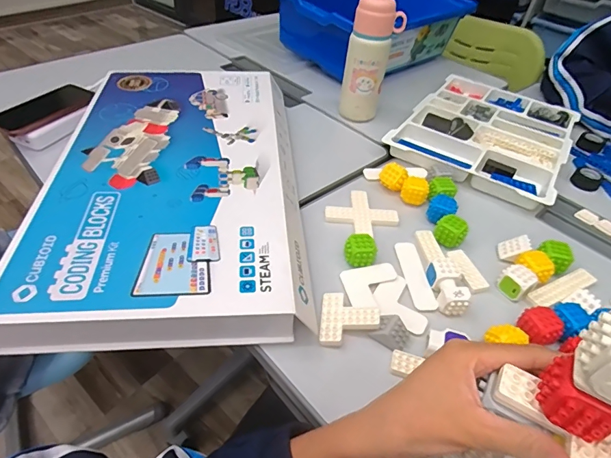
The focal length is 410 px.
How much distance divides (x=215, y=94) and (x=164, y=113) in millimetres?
101

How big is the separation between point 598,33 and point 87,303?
106.6 centimetres

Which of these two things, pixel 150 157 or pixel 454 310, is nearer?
pixel 454 310

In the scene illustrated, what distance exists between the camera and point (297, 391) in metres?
0.41

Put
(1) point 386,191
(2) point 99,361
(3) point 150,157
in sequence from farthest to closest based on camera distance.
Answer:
(2) point 99,361 > (1) point 386,191 > (3) point 150,157

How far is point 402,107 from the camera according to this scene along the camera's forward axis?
90.5 centimetres

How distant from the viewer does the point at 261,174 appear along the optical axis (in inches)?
21.72

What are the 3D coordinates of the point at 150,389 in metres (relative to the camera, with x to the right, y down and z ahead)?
(-0.384, 0.400, 1.007)

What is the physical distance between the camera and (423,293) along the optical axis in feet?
1.64

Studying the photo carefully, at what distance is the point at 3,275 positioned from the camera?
397 millimetres

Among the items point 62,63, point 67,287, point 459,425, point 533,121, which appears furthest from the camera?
point 62,63

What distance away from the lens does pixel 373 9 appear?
0.70 meters

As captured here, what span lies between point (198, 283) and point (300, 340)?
12.4 cm

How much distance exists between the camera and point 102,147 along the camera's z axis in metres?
0.57

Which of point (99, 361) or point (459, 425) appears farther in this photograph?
point (99, 361)

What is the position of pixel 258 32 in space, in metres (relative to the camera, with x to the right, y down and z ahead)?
(-0.131, -0.541, 1.129)

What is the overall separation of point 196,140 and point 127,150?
0.10 m

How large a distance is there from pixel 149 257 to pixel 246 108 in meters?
0.35

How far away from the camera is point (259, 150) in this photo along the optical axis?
59.4cm

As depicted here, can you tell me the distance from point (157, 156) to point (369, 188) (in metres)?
0.32

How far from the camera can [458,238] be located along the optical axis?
0.55 metres

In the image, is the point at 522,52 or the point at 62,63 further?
the point at 522,52

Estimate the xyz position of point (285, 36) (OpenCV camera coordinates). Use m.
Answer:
(-0.050, -0.475, 1.014)
